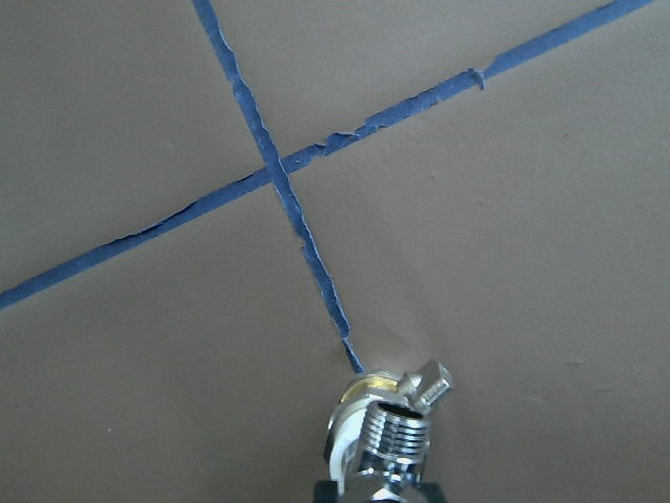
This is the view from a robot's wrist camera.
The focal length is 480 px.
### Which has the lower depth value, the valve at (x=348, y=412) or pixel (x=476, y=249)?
The valve at (x=348, y=412)

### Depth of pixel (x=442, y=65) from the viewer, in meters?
0.275 meters

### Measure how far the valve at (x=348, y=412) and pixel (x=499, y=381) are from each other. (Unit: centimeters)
10.5 centimeters

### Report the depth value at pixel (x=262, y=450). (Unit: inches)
11.0 inches

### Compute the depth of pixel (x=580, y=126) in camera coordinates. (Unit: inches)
10.4 inches

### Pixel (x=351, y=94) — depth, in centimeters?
28.1 centimeters

